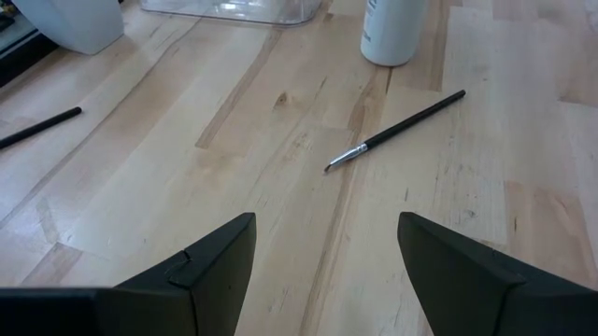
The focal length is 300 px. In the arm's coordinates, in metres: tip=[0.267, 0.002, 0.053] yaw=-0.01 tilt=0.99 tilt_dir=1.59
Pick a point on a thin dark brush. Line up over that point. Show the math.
Thin dark brush: at (397, 130)
Going straight down, the gripper lands at: (327, 280)
Error right in the picture ≈ 0.057 m
Error up in the picture ≈ 0.105 m
Picture right, in the arm's axes = (cos(yaw), sin(yaw)) = (cos(-0.01), sin(-0.01)) = (1.000, -0.010)
Picture up, in the arm's axes = (-sin(yaw), cos(yaw)) = (0.010, 1.000)
Move = error right * picture right + error up * picture up = 0.057 * (1.000, -0.010) + 0.105 * (0.010, 1.000) = (0.058, 0.104) m
Target = tip + move = (0.267, 0.002) + (0.058, 0.104) = (0.325, 0.106) m
Length of the move = sqrt(0.058^2 + 0.104^2) = 0.119 m
Already lined up (within 0.02 m)? 0.119 >= 0.02, so no
